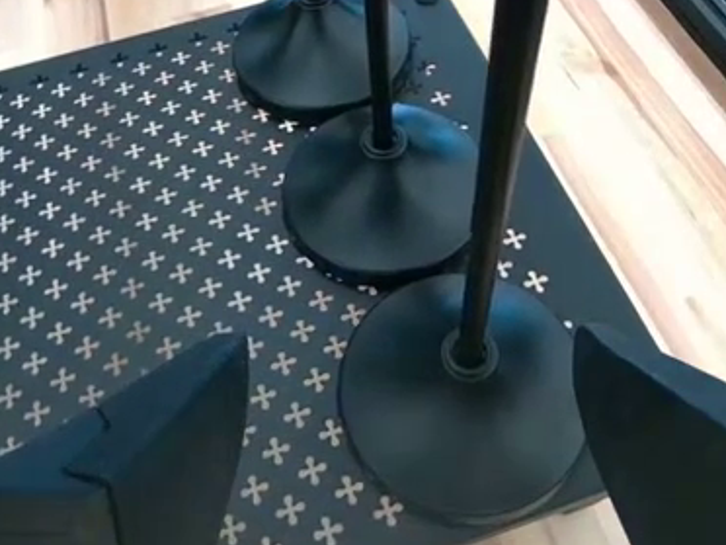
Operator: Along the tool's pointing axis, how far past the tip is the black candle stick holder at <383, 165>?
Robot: 3.9 in
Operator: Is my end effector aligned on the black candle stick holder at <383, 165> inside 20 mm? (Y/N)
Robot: Y
